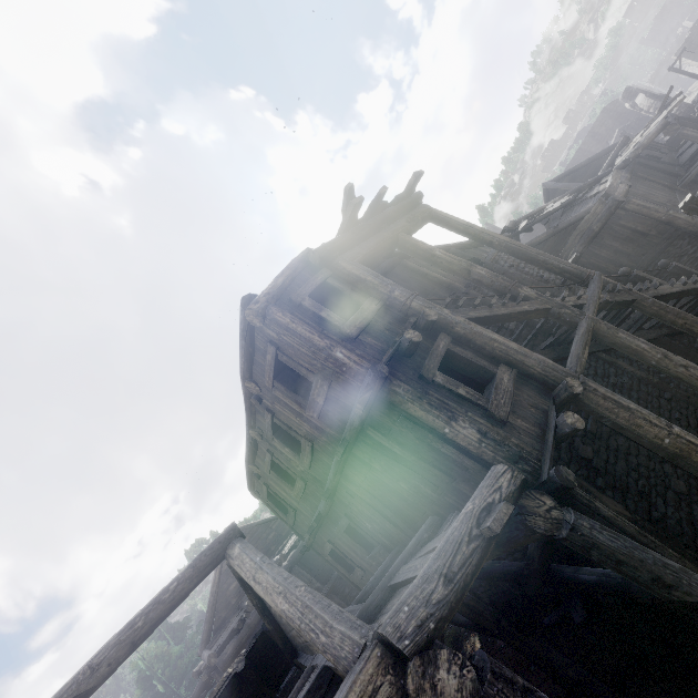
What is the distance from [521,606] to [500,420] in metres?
4.09

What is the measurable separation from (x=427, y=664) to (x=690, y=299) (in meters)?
13.0

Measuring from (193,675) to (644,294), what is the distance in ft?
87.9

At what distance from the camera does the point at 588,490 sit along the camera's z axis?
7.31 metres

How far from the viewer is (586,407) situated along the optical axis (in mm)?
6227

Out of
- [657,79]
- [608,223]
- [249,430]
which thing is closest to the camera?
[249,430]

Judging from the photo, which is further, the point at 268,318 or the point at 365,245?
the point at 365,245

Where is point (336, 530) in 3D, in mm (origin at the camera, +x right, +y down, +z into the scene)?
(-361, 5054, 9912)

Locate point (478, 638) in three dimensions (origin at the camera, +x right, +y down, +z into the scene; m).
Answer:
(4.09, 9.18, 11.23)

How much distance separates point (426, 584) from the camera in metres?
3.46

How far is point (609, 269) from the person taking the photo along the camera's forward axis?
15993 mm

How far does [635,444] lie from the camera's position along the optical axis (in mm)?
8502

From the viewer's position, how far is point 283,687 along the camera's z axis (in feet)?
24.7

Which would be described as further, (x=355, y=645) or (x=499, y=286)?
(x=499, y=286)

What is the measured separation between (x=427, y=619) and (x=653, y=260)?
58.6 ft

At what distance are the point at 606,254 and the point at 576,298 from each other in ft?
32.6

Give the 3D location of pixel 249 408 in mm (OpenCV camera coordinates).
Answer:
(-2502, 1486, 8945)

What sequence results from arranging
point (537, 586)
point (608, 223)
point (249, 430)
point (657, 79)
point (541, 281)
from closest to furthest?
1. point (537, 586)
2. point (249, 430)
3. point (541, 281)
4. point (608, 223)
5. point (657, 79)

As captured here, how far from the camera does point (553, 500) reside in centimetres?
447

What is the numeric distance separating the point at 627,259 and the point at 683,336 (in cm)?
451

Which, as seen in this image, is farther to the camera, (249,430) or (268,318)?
(249,430)

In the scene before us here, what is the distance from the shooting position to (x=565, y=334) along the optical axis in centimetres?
1024

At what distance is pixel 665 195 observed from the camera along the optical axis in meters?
16.1
